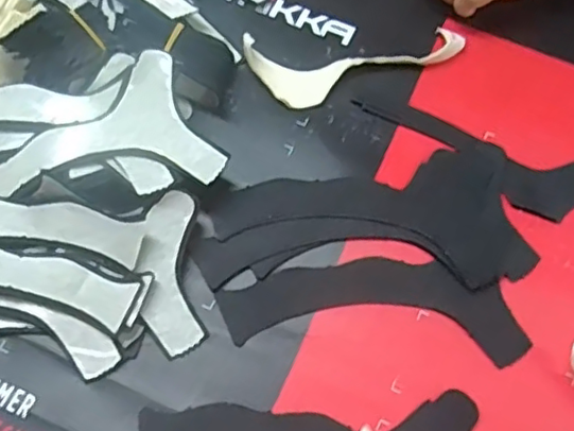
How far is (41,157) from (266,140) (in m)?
0.143

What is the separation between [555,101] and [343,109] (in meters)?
0.154

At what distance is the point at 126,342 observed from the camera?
1.259ft

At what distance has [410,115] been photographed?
17.98 inches

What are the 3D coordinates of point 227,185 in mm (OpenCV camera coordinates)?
(-39, -20, 431)

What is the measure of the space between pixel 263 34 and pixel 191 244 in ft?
0.562

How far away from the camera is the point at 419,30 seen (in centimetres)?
49.0

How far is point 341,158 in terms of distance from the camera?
44.1 centimetres

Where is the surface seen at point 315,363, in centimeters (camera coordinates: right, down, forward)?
(1.7, 8.8, 38.6)

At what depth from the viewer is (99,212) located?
0.389 m

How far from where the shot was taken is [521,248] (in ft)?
1.365

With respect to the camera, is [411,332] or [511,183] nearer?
[411,332]

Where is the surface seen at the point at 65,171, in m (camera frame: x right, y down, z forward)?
(-0.129, -0.026, 0.387)

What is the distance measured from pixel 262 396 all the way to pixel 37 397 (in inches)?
5.01

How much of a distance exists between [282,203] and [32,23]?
0.186 meters

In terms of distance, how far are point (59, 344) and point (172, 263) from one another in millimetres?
79

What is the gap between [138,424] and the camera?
369 mm

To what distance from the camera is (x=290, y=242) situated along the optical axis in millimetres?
417

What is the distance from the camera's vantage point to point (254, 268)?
411 millimetres

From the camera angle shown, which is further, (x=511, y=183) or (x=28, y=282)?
(x=511, y=183)
